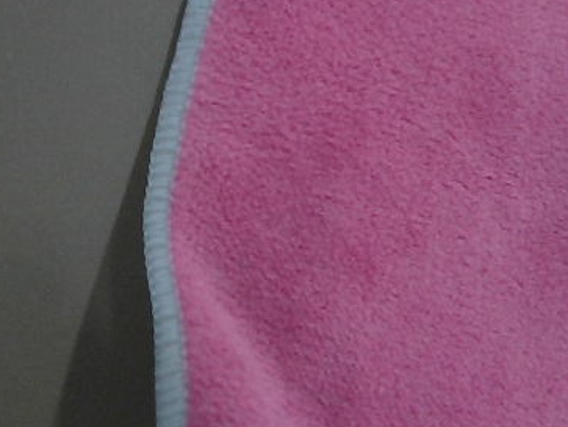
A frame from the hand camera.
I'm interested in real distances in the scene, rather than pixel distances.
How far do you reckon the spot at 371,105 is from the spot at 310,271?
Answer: 48 millimeters
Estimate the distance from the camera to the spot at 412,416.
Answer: 196 millimeters
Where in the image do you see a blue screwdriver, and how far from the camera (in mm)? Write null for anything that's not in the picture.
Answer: null
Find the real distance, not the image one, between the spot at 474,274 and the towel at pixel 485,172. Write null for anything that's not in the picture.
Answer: 29 millimeters
